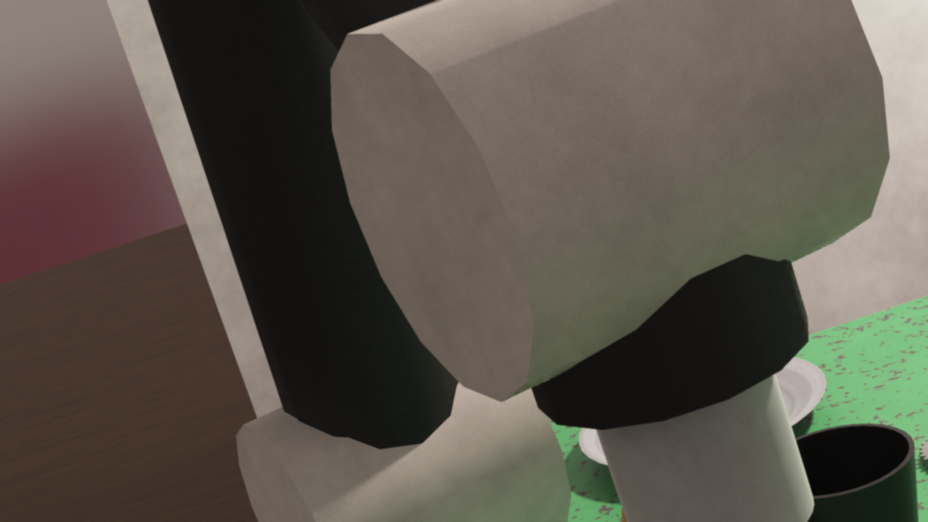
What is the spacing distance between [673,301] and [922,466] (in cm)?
69.7

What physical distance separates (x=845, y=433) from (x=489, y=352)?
591mm

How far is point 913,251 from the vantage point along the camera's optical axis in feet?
5.623

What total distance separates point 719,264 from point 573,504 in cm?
76.5

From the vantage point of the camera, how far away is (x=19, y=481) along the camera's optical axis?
145.20 inches

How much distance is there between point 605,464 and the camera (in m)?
1.215

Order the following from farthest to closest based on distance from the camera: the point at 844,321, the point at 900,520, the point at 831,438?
the point at 844,321, the point at 831,438, the point at 900,520

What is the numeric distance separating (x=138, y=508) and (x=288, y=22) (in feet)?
8.971

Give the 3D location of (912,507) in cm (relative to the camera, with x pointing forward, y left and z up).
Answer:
(96.6, -24.7, -13.6)

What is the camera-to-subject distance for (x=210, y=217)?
64.02 inches

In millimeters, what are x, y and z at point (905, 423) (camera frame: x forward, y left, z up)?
(1183, -298, -110)

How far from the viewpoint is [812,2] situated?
18.43 inches

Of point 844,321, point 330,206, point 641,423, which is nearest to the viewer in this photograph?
point 641,423

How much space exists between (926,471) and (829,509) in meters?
0.187

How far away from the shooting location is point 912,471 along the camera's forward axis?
3.155 feet

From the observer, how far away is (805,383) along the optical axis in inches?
49.46

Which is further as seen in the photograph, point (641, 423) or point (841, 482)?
point (841, 482)

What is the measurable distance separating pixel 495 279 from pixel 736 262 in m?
0.070

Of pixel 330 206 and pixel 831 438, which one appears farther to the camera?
pixel 831 438

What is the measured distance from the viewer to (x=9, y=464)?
150.48 inches

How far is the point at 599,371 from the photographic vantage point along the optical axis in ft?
1.578

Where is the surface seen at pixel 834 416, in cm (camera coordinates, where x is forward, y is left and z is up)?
(122.7, -26.0, -10.9)

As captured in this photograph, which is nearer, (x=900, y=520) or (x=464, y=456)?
(x=464, y=456)
